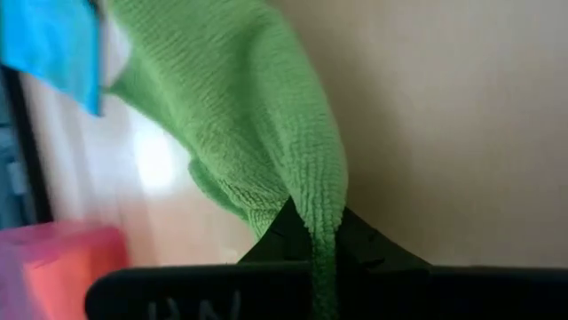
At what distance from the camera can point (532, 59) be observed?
0.079 m

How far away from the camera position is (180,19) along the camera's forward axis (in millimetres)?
116

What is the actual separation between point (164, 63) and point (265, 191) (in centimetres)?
7.3

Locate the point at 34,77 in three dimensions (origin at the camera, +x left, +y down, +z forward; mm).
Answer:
(283, -95, 318)

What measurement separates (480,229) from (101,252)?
0.259 metres

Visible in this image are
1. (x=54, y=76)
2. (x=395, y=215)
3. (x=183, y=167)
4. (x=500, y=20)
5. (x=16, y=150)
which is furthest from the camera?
(x=16, y=150)

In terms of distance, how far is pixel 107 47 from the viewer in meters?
0.212

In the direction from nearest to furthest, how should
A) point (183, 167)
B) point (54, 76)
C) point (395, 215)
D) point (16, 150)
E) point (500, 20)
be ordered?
point (500, 20) → point (395, 215) → point (183, 167) → point (54, 76) → point (16, 150)

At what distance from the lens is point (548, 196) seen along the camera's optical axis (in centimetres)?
8.1

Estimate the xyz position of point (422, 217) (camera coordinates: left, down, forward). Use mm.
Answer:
(-49, 19, 102)

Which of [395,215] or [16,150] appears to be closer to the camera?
[395,215]

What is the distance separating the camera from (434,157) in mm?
97

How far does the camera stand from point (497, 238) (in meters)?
0.090

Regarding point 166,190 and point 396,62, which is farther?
point 166,190

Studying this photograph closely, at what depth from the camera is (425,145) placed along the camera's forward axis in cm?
9.8

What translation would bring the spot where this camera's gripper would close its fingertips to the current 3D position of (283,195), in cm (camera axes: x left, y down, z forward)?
(1.1, -0.6, 0.7)

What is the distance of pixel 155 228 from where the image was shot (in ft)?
0.693

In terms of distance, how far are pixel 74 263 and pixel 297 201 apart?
0.220 metres

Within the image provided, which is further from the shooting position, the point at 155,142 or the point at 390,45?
the point at 155,142

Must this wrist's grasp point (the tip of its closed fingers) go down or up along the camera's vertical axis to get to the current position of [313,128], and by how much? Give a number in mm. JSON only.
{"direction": "up", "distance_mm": 30}

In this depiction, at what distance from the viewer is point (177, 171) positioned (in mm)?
184

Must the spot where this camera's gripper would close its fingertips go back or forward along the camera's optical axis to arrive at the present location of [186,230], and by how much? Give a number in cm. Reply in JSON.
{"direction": "forward", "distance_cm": 7.9}

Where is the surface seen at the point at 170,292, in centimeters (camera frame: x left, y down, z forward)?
(1.4, 1.6, 3.4)

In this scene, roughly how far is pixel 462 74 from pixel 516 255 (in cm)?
5.8

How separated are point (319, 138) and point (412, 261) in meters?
0.046

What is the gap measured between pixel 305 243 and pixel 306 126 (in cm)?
4.0

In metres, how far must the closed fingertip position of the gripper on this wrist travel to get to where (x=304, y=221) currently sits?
0.029
